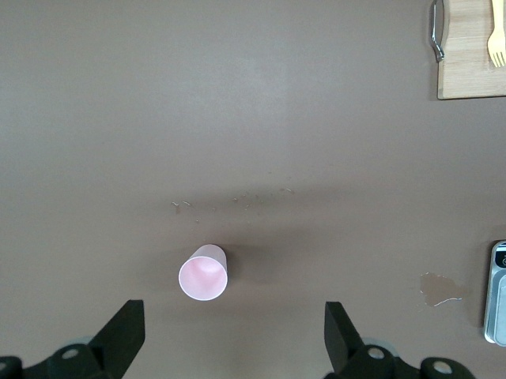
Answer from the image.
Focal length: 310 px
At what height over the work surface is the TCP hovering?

37.9 cm

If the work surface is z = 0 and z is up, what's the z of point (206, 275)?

2.4 cm

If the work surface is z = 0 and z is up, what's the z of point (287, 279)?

0.0 cm

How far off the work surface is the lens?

52.9 cm

